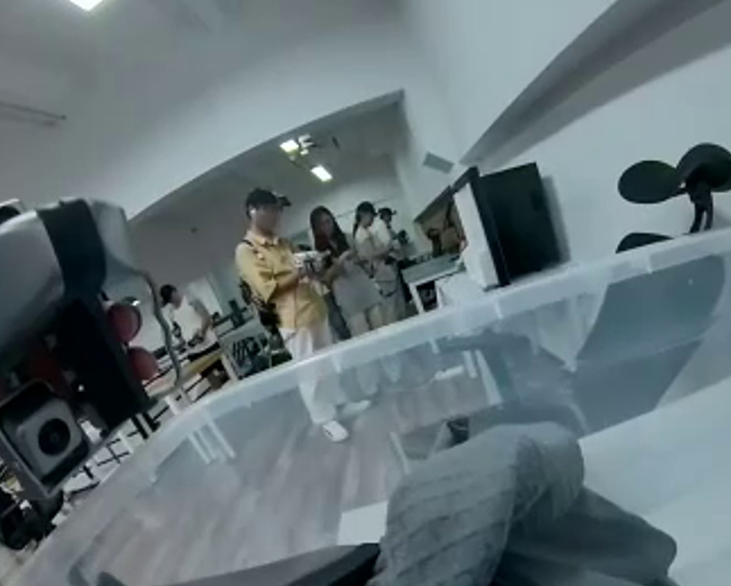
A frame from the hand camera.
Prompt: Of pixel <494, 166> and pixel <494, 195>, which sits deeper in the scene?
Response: pixel <494, 166>

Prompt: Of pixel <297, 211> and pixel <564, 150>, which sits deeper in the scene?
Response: pixel <297, 211>

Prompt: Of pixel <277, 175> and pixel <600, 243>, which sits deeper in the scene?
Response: pixel <277, 175>

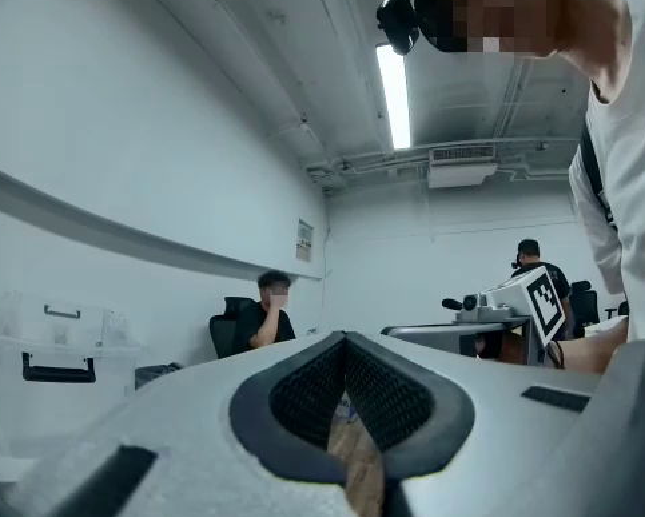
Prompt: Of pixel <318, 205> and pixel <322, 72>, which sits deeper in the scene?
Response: pixel <318, 205>

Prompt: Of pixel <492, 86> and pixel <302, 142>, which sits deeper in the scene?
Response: pixel <302, 142>

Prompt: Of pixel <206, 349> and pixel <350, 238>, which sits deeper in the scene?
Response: pixel <350, 238>

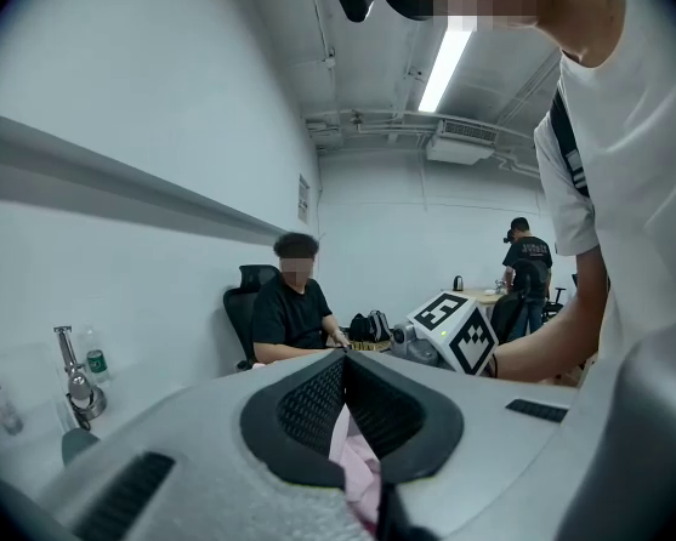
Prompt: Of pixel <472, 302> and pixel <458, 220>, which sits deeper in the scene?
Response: pixel <458, 220>

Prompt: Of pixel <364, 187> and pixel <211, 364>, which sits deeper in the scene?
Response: pixel <364, 187>

